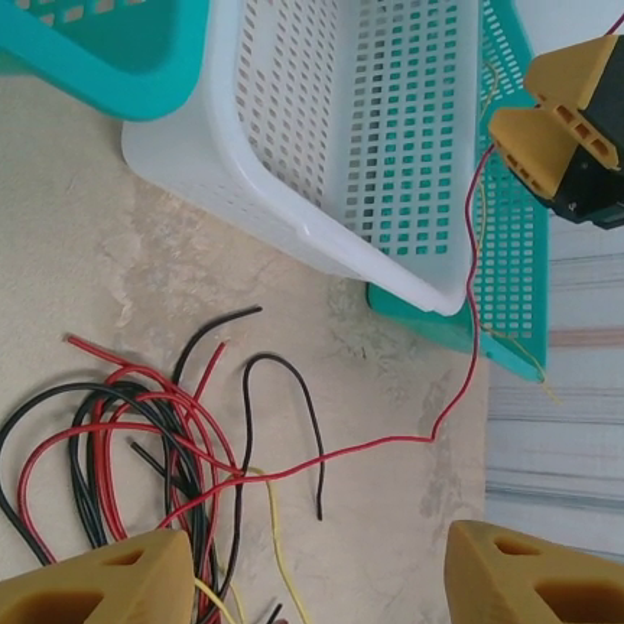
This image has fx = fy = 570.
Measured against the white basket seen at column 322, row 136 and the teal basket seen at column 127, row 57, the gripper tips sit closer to the teal basket.
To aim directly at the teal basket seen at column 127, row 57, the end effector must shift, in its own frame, up.
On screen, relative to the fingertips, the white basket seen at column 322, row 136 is higher.
